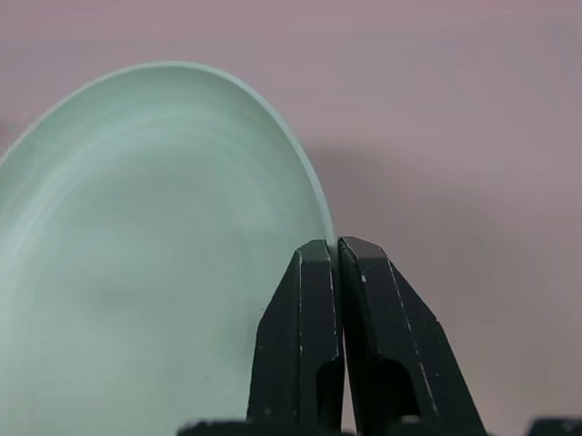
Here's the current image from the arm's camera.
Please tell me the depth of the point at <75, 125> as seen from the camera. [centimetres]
17.5 centimetres.

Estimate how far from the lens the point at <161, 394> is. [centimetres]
13.1 centimetres.

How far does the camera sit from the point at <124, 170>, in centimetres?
16.9 centimetres.

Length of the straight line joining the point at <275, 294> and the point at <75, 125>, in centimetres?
15.1 centimetres.

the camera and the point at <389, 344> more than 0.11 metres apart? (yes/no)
No.

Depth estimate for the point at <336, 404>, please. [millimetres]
66 millimetres.

